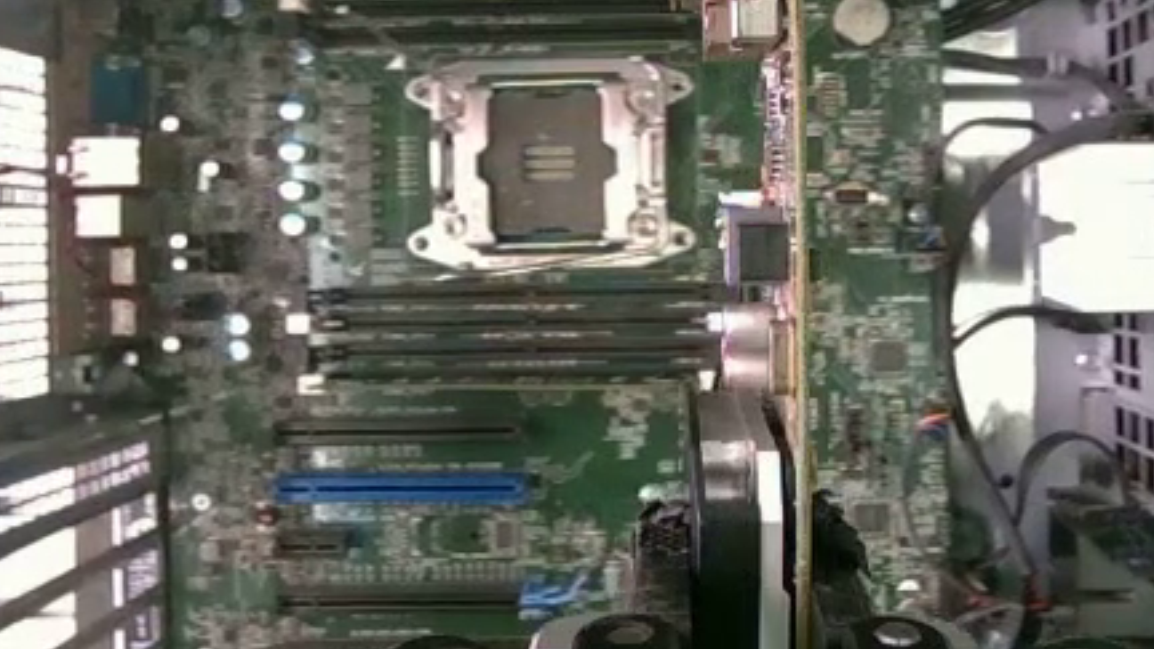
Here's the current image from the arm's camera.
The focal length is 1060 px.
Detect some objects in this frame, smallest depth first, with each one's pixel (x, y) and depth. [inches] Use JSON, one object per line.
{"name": "black cable", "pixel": [1107, 126], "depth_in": 13.4}
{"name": "blue PCIe slot", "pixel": [490, 490], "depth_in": 14.9}
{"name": "black cable", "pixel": [1045, 447], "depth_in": 15.0}
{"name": "silver CPU socket", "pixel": [535, 164], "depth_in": 15.0}
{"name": "black memory slot", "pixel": [508, 295], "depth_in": 15.0}
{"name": "black memory slot", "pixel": [538, 321], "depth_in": 15.0}
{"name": "black memory slot", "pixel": [439, 594], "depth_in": 15.0}
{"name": "black memory slot", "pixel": [372, 369], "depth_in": 15.0}
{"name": "black memory slot", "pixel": [468, 30], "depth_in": 15.1}
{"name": "black cable", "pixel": [1075, 321], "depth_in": 15.3}
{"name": "black cable", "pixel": [1024, 68], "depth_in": 15.7}

